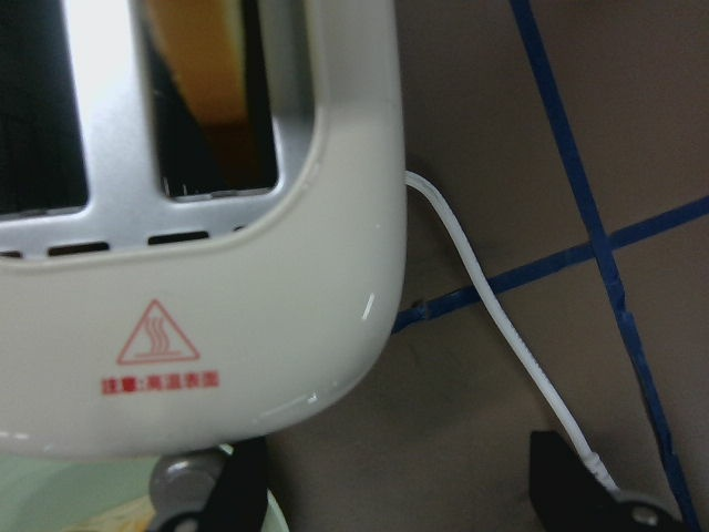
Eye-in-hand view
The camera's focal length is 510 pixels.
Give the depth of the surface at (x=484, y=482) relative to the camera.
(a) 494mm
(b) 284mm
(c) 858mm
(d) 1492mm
b
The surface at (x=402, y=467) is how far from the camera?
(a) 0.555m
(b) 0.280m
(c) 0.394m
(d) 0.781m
b
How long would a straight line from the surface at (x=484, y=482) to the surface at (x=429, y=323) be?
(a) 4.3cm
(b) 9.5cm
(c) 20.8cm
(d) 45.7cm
b
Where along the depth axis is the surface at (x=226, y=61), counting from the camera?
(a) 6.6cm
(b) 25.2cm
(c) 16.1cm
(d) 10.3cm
d
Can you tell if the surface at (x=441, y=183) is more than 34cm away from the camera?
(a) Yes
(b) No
b
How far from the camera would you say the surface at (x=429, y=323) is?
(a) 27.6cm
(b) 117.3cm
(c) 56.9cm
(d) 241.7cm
a
